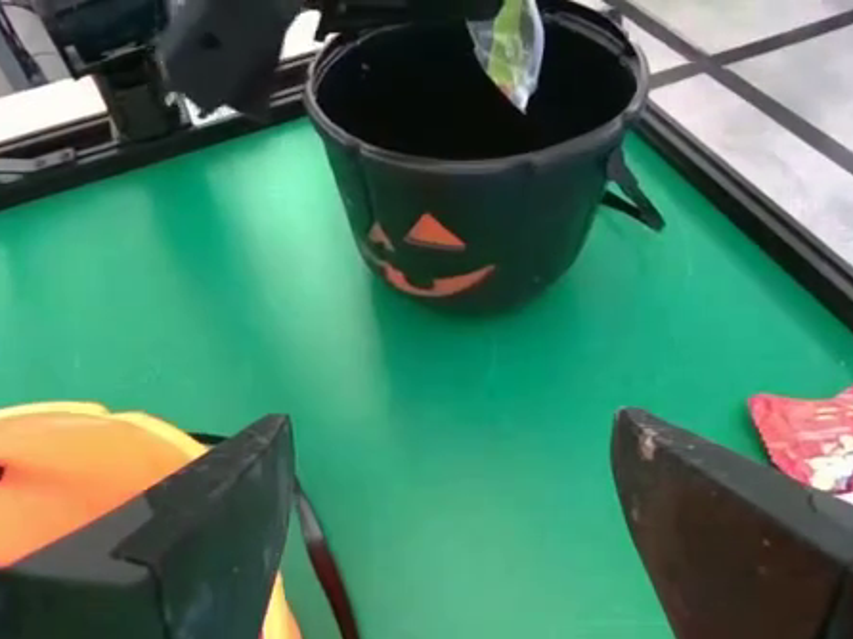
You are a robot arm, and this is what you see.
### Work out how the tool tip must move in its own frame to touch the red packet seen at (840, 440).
215 millimeters right, then 98 millimeters down, then 177 millimeters forward.

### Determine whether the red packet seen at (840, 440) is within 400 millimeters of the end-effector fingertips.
Yep.

